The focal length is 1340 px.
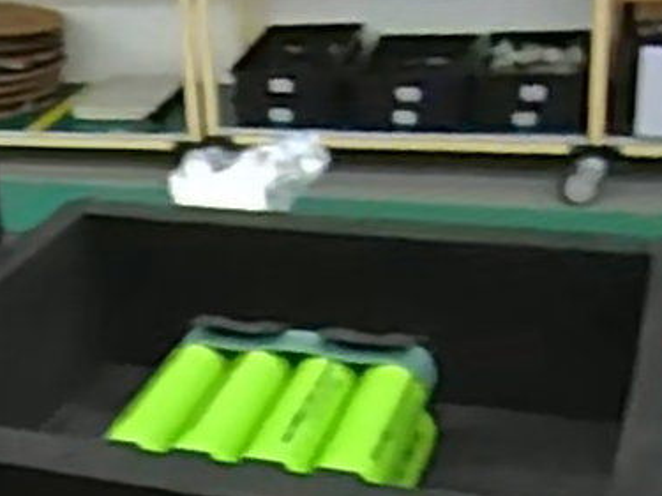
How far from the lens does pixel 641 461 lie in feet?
1.660

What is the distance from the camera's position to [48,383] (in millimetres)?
751

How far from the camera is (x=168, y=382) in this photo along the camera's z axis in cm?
66.5

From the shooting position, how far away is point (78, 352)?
765 mm

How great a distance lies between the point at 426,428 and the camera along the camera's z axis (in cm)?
68.7

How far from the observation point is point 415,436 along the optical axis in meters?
0.678
